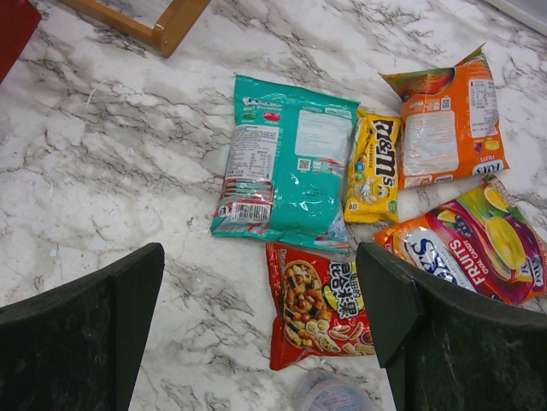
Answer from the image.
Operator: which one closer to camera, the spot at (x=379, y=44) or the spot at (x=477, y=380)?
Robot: The closer one is the spot at (x=477, y=380).
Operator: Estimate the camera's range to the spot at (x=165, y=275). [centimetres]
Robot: It's about 32.3 centimetres away.
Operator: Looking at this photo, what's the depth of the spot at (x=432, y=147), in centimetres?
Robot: Close to 34.5 centimetres.
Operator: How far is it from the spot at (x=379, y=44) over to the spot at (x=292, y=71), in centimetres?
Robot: I'd say 11.9 centimetres.
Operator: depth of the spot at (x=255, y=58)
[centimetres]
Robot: 39.5 centimetres.
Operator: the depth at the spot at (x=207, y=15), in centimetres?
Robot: It's about 40.4 centimetres away.
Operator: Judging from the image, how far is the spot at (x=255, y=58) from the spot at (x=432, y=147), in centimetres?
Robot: They're about 22.3 centimetres apart.
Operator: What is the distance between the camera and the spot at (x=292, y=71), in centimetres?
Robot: Approximately 39.5 centimetres.
